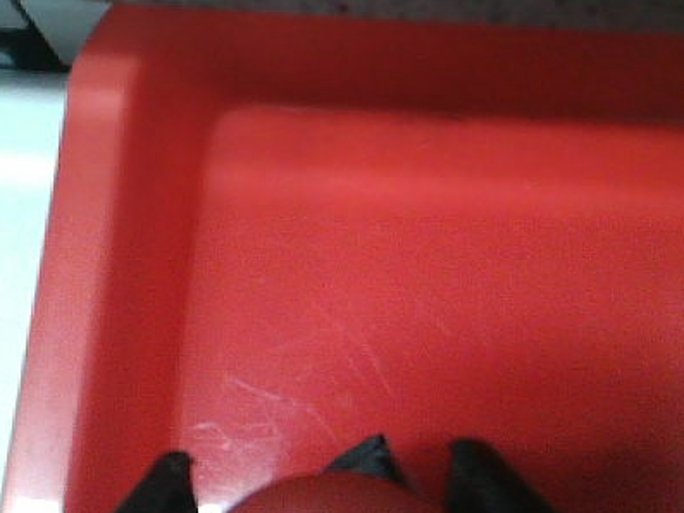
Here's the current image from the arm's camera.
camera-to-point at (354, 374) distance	180 mm
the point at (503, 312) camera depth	185 mm
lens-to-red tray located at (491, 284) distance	187 mm
